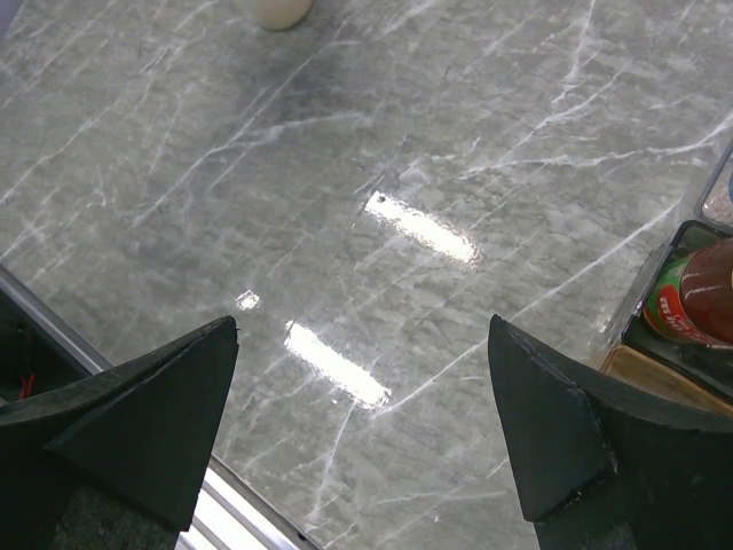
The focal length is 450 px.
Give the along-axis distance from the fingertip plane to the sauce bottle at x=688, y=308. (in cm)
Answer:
5.1 centimeters
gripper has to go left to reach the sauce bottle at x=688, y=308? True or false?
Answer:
False
